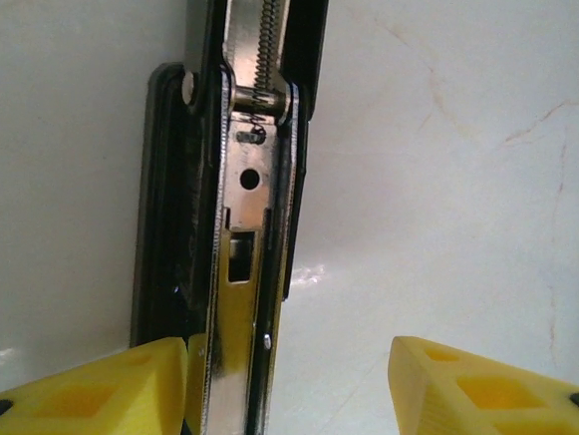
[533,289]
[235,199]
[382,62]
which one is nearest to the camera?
[235,199]

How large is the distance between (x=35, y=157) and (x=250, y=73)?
0.160ft

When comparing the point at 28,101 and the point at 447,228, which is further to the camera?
the point at 447,228

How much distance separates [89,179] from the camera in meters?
0.09

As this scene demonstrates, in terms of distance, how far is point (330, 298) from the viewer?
125mm

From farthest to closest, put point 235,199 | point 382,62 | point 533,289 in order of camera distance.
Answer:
point 533,289 → point 382,62 → point 235,199

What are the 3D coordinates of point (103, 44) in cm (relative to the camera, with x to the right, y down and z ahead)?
(-3.9, -3.6, 8.0)

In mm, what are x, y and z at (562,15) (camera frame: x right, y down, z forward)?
(96, -71, 138)

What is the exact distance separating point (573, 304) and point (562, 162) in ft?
0.26

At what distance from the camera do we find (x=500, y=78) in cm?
13.3

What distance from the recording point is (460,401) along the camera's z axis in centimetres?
6.3

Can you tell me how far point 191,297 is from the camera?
0.259 feet

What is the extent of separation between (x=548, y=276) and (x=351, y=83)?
0.448 ft

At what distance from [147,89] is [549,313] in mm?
198

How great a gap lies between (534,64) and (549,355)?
142mm

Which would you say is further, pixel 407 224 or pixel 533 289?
pixel 533 289

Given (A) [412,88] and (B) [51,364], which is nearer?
(B) [51,364]

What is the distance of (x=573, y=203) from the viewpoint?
0.560ft

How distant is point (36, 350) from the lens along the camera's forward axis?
90 millimetres

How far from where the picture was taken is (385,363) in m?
0.14

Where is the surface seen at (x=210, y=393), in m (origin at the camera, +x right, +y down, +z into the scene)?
(-0.017, 0.037, 0.083)

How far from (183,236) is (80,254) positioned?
1.06 inches

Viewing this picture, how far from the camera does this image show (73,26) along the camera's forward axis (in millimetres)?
77
